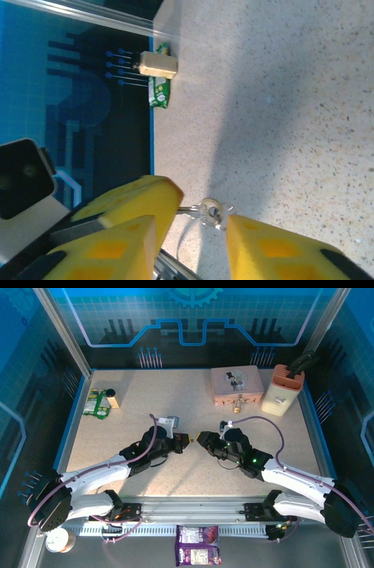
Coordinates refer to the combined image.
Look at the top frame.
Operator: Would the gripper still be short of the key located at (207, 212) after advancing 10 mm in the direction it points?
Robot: Yes
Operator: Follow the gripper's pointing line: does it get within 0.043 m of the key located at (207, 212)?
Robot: Yes
